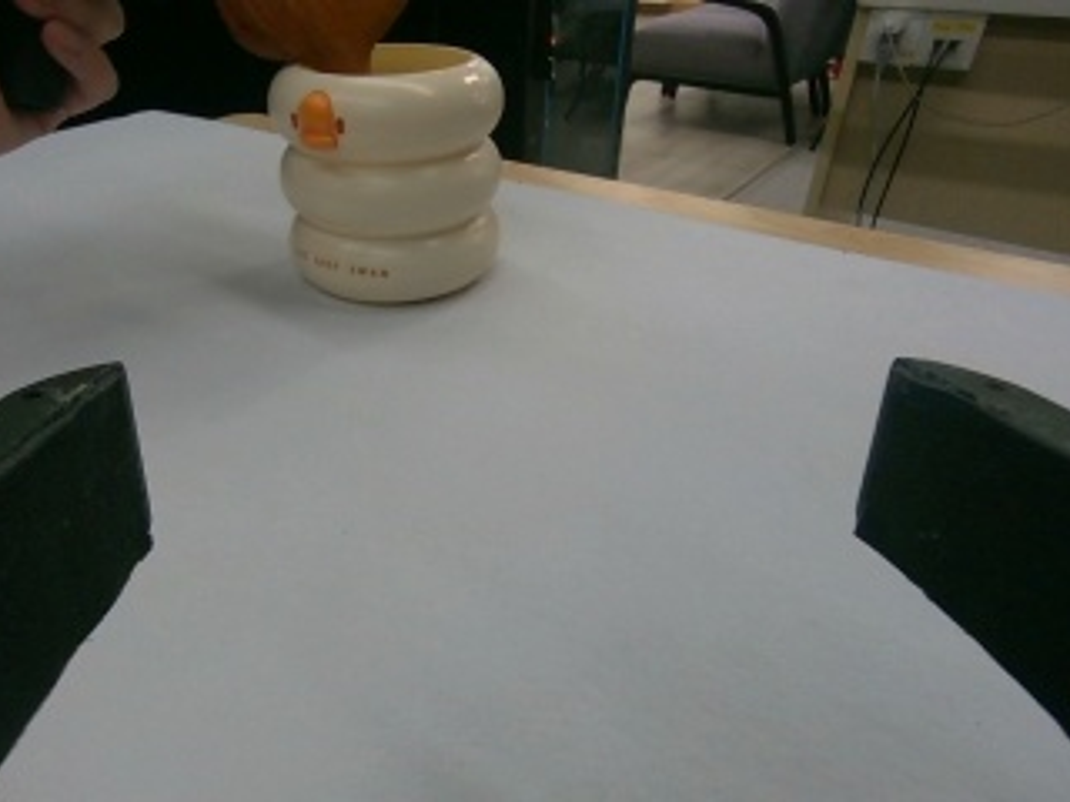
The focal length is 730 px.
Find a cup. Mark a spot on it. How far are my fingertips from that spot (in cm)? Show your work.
Where the fingertips would meet: at (507, 456), depth ~ 11.2 cm
Cup: at (389, 168), depth ~ 30.5 cm
Forward = object depth - fingertip depth = 30.5 - 11.2 = 19.3 cm
Right of the fingertips ~ -3.4 cm
Down from the fingertips ~ -10.7 cm
Total distance = sqrt(forward**2 + right**2 + down**2) = sqrt(19.3**2 + (-3.4)**2 + (-10.7)**2) = 22.3 cm
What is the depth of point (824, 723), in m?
0.166
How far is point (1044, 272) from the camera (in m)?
0.439
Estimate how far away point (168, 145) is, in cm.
58.5
